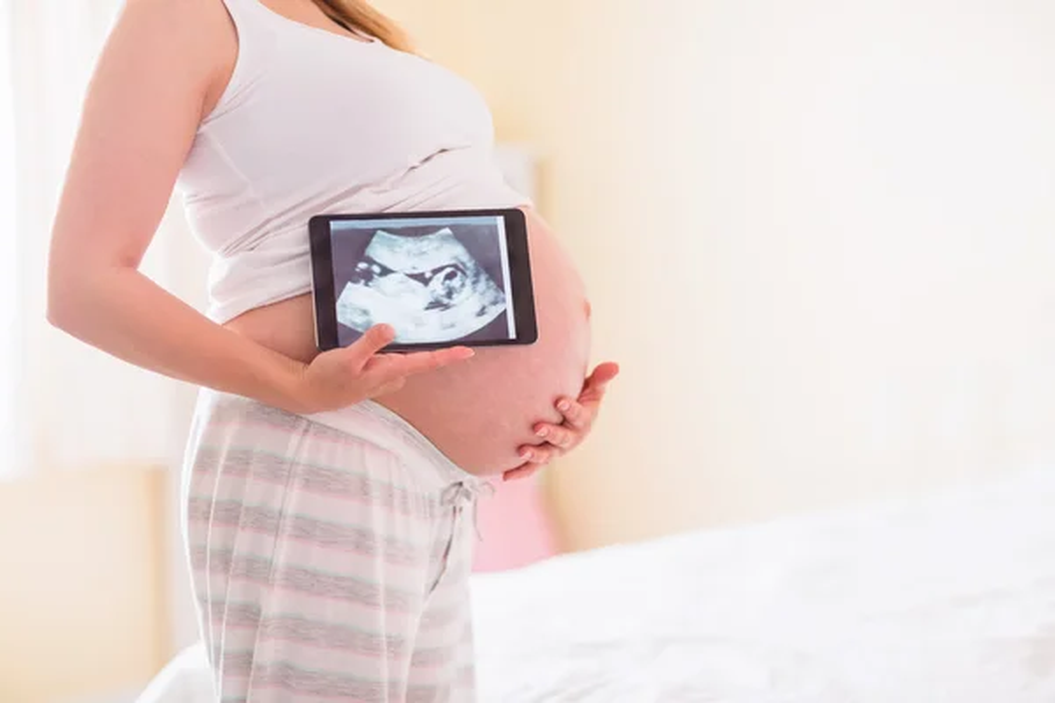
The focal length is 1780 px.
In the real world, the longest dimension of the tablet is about 0.6 ft.
